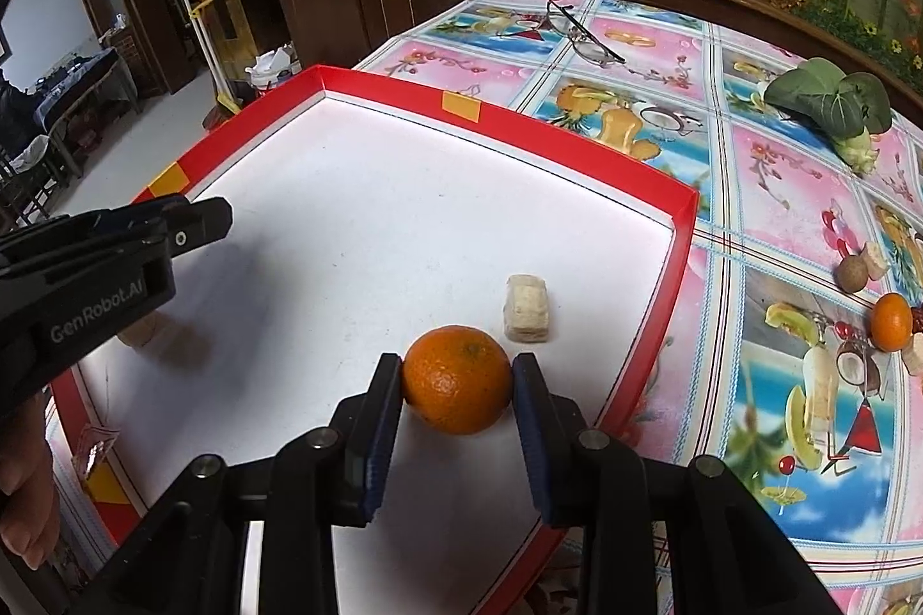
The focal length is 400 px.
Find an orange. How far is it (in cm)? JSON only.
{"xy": [457, 374], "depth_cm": 10.7}
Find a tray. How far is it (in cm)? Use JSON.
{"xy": [386, 204], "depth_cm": 18.4}
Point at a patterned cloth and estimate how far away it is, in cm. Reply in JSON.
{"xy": [763, 207], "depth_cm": 17.6}
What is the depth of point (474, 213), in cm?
17.7
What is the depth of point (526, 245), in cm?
16.5
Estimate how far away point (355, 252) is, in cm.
16.8
